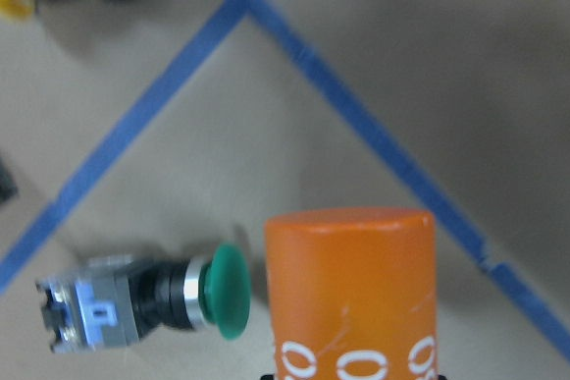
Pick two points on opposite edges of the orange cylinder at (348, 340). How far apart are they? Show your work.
Real size ≈ 4.2 cm
Edges: (274, 342), (436, 338)
Apparent size = √((436 − 274)² + (342 − 338)²) = 162 px
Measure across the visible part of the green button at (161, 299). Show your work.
Real size ≈ 8.8 cm
Edges: (41, 313), (250, 289)
Apparent size = √((250 − 41)² + (313 − 289)²) = 210 px
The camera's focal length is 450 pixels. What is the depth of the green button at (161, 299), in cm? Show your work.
Depth = focal length × real size / apparent size = 450 × 8.8 / 210 = 18.9 cm
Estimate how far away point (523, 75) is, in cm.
19.1
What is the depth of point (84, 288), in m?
0.188
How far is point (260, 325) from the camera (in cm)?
22.4
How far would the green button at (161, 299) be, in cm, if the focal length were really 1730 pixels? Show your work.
Depth = focal length × real size / apparent size = 1730 × 8.8 / 210 = 72.5 cm
